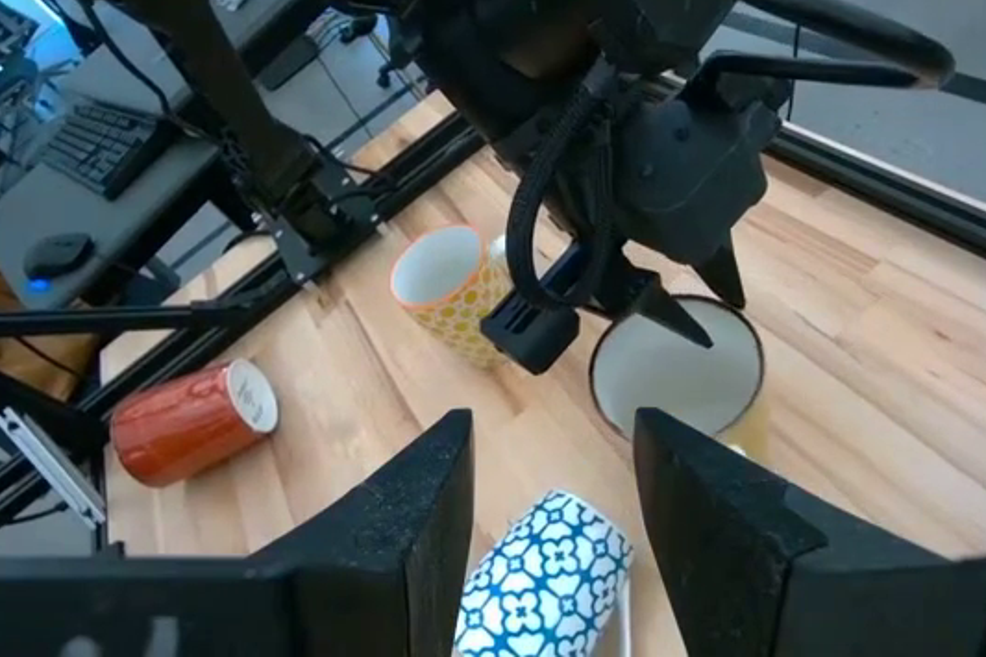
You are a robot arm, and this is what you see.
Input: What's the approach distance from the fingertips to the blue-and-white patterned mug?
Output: 15.8 cm
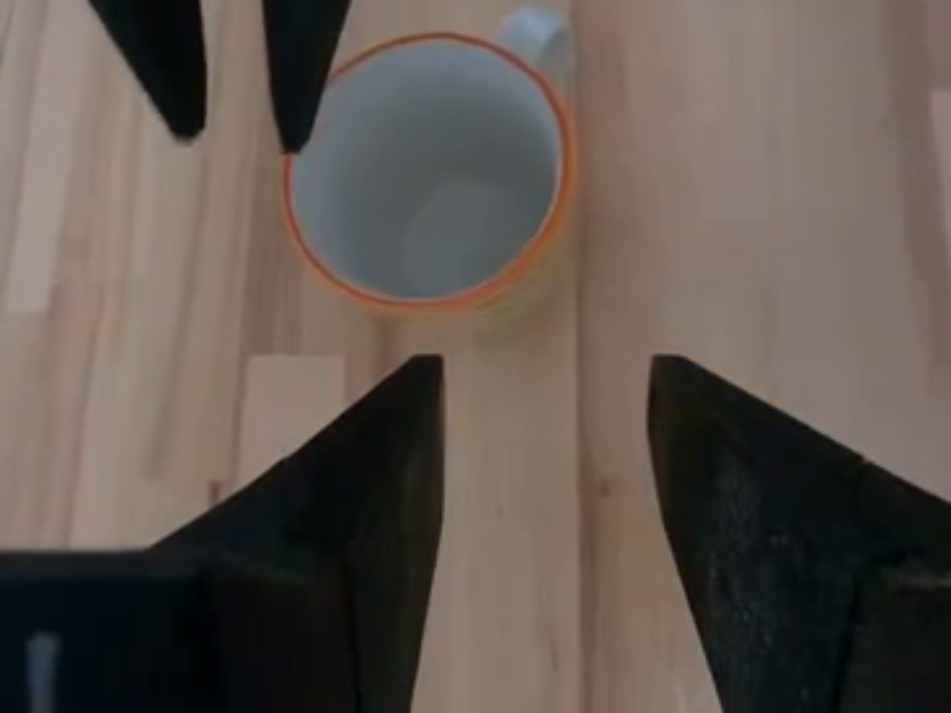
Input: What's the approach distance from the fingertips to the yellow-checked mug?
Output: 22.0 cm
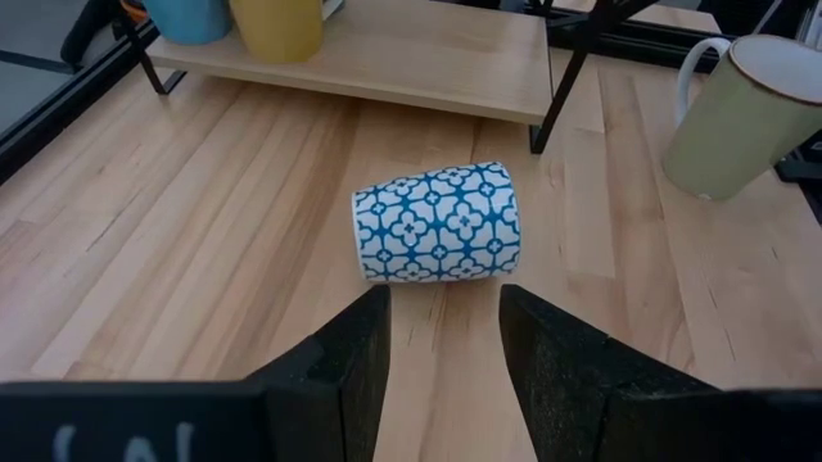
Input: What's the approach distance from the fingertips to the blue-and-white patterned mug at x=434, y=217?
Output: 15.7 cm
